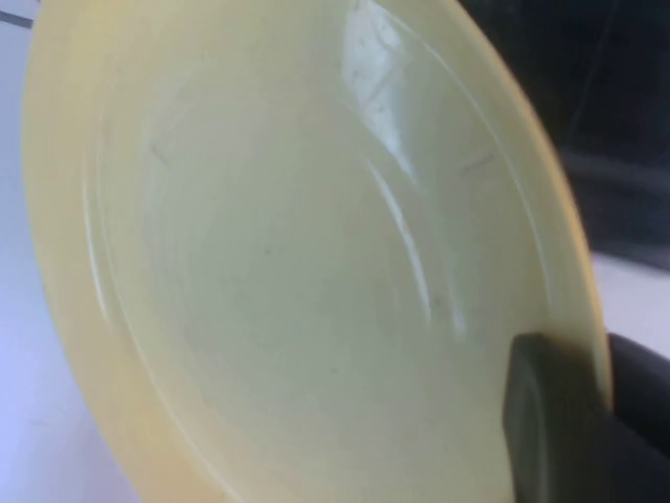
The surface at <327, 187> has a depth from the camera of 17.6 centimetres.
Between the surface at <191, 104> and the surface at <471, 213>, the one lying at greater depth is the surface at <191, 104>.
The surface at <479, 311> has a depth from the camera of 15.9 centimetres.
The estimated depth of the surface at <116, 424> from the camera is 22.4 centimetres.
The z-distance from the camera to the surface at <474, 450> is 16.4 centimetres.
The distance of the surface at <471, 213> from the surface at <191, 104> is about 9.3 centimetres.
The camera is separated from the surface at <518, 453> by 10.5 centimetres.
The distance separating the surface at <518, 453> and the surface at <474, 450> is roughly 6.1 centimetres.
